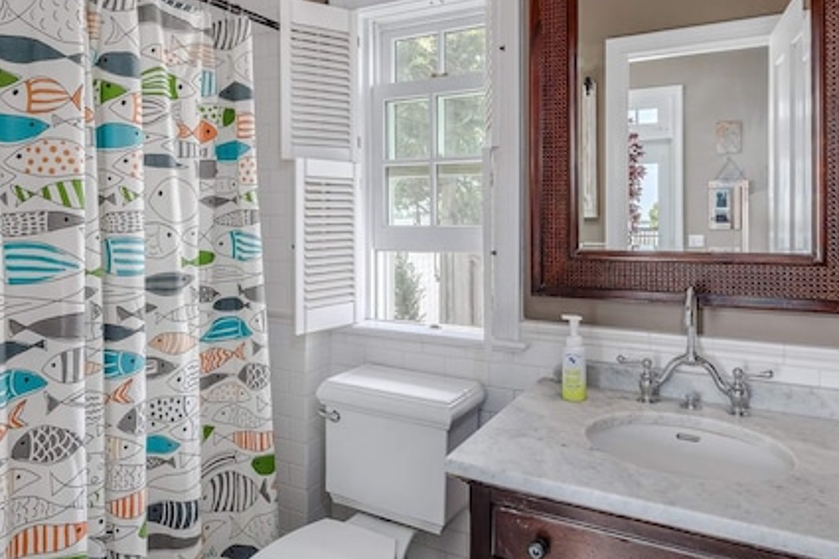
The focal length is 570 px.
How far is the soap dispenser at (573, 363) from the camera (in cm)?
144.9
